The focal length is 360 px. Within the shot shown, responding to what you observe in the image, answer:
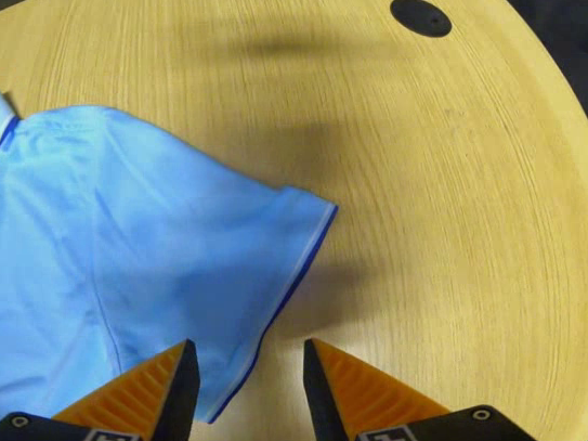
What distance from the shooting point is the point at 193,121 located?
0.606ft

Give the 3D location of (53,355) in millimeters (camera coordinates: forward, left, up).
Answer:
(144, 128, -90)

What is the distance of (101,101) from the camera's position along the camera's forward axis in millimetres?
185

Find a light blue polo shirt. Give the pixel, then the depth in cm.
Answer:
(36,253), 16.0 cm

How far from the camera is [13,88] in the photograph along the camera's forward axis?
0.184 m

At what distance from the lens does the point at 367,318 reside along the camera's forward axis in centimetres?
16.5

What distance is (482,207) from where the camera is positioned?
0.183 metres

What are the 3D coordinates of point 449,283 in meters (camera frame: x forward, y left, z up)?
(0.171, -0.085, -0.039)

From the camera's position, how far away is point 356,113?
19.1cm

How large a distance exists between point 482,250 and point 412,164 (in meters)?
0.069

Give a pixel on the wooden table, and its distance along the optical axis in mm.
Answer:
(436, 210), 180 mm

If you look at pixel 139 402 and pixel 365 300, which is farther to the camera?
pixel 365 300

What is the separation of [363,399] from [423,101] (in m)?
0.188

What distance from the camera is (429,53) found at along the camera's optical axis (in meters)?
0.207

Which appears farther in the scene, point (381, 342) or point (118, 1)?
point (118, 1)

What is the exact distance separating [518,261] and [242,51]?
228 mm

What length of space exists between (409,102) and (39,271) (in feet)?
0.820

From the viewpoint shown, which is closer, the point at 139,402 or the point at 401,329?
the point at 139,402

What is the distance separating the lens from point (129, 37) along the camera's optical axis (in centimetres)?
19.7
